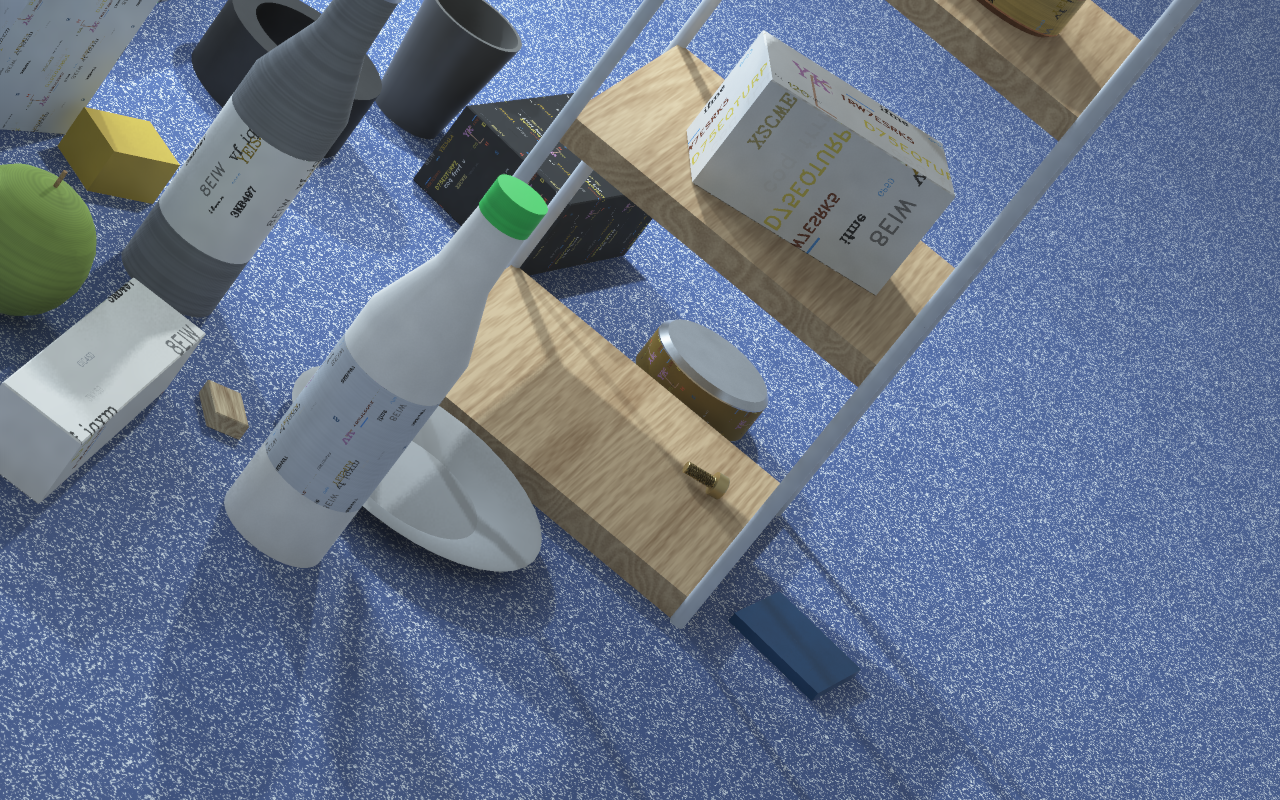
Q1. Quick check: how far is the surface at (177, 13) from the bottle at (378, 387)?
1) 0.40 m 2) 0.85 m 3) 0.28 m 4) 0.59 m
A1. 4

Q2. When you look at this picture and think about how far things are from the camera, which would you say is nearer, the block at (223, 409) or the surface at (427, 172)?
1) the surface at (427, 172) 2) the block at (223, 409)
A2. 2

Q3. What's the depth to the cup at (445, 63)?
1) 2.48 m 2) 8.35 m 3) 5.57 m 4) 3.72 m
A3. 1

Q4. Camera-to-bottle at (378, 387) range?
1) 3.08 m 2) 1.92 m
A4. 2

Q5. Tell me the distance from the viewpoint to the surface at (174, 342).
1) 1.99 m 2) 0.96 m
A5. 1

